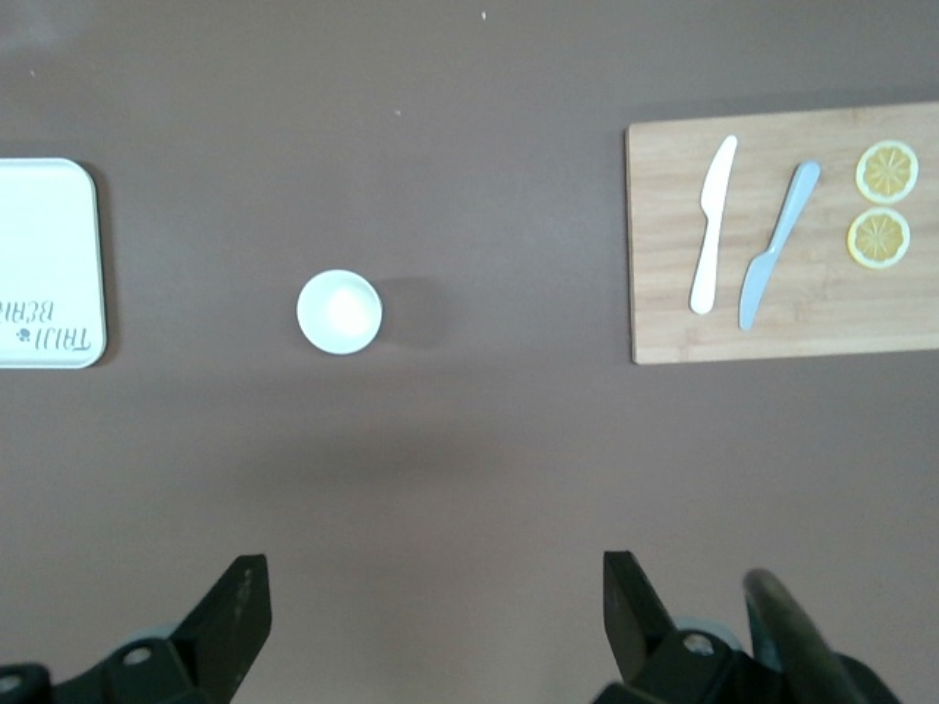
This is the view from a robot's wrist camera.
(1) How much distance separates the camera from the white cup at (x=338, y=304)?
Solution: The white cup at (x=338, y=304) sits about 54.9 centimetres away.
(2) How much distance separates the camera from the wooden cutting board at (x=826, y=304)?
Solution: The wooden cutting board at (x=826, y=304) sits about 56.5 centimetres away.
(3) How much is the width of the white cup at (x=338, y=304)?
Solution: That'd be about 8.0 centimetres.
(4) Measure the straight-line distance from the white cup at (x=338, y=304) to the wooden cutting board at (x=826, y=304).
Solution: Somewhere around 48.5 centimetres.
